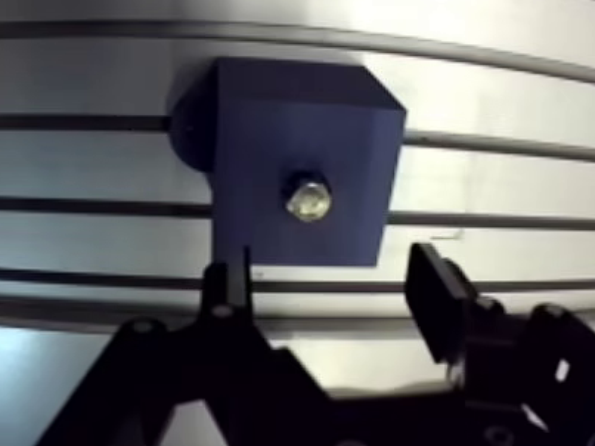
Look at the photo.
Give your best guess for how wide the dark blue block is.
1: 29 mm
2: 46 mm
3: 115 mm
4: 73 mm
4
